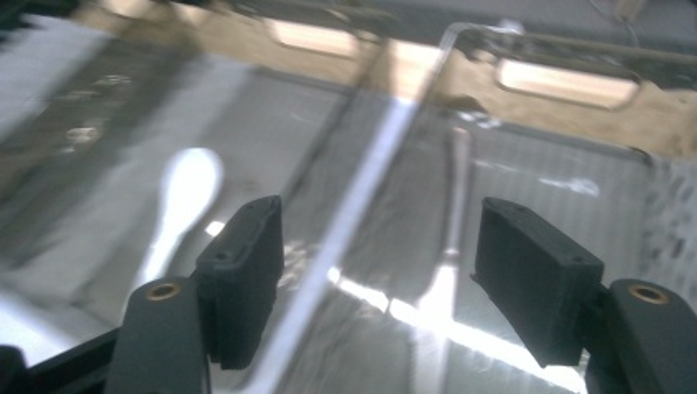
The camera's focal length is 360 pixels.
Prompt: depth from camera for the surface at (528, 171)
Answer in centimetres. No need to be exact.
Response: 26 centimetres

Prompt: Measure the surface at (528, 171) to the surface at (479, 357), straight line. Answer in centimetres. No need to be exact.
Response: 14 centimetres

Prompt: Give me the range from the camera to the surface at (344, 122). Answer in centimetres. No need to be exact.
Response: 23 centimetres

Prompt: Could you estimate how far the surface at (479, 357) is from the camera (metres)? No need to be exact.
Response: 0.20 metres

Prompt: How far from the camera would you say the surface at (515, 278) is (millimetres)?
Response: 83 millimetres

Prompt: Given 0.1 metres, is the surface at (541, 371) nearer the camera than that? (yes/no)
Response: no

